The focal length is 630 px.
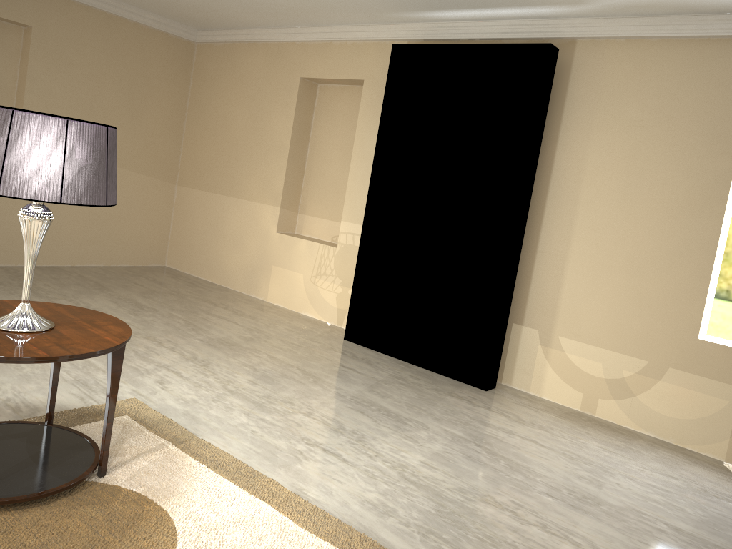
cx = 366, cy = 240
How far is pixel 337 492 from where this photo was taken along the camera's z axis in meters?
2.34

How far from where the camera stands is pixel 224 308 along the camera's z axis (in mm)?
4994

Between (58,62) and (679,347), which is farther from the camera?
(58,62)

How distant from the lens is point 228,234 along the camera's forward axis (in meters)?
5.85

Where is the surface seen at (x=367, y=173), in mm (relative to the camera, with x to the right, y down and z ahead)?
(8, -519, 4890)

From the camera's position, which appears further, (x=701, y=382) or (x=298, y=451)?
(x=701, y=382)

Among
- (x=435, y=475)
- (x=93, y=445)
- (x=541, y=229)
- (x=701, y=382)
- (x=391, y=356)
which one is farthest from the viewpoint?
(x=391, y=356)

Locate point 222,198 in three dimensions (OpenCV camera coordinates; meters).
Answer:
(-1.34, -0.39, 5.92)

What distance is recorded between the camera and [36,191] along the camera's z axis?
5.95ft

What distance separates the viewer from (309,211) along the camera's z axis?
18.2ft

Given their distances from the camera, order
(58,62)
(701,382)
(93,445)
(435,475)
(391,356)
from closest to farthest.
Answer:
(93,445) → (435,475) → (701,382) → (391,356) → (58,62)

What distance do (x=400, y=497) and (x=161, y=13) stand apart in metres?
4.95

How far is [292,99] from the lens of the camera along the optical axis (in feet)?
17.7

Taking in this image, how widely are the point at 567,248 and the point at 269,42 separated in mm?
3242

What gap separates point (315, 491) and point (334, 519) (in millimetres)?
211

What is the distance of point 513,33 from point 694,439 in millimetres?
2670

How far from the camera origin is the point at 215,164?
599 centimetres

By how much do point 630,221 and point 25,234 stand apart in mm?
3126

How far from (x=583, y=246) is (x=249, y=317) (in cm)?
248

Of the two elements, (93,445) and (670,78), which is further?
(670,78)

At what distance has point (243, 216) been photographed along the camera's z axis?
18.8 ft

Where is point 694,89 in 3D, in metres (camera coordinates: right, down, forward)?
(1.82, -0.84, 3.51)

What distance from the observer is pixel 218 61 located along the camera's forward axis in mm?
6017
